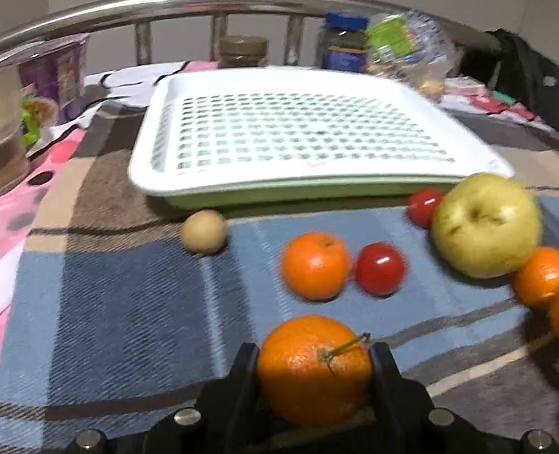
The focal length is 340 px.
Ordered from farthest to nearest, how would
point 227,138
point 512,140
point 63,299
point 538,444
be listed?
point 512,140, point 227,138, point 63,299, point 538,444

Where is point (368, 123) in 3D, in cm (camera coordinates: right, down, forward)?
(9.5, -11.5, 35.1)

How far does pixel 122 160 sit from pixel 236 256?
149mm

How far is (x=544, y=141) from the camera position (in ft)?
1.532

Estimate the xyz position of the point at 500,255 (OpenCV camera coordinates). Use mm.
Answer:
(125, 14, 164)

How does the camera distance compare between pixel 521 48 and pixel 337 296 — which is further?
pixel 521 48

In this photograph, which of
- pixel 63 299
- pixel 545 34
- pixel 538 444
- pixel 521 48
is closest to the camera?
pixel 538 444

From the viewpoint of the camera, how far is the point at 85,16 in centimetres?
45.5

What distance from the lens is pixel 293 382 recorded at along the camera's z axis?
0.308 ft

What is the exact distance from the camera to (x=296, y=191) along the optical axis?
0.230m

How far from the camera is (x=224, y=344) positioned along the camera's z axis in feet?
0.512

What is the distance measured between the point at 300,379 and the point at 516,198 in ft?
0.532

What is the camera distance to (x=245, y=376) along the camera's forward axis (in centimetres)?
9.4

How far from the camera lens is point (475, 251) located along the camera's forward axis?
0.172 metres

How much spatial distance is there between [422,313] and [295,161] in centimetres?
15.5

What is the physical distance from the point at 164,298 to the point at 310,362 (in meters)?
0.106

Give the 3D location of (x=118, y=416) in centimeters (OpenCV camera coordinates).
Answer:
(-7.4, 8.0, 12.2)

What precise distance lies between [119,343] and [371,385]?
0.122 metres

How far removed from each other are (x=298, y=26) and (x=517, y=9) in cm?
200.8

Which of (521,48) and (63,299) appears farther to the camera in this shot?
(521,48)

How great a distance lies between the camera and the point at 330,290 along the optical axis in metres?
0.171

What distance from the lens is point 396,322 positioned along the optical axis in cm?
17.2

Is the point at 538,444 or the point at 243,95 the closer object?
the point at 538,444
